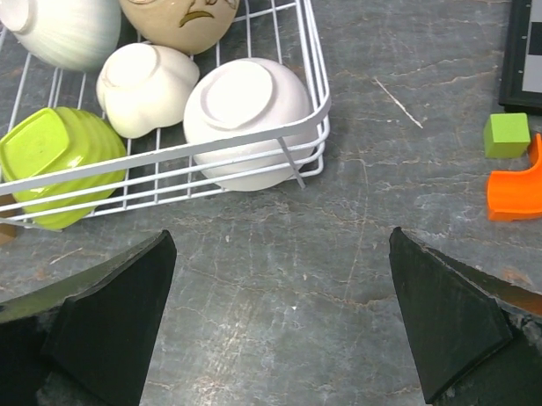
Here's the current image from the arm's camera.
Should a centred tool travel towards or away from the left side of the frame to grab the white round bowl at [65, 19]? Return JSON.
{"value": "towards"}
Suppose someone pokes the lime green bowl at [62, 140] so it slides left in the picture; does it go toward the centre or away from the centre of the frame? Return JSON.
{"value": "away from the centre"}
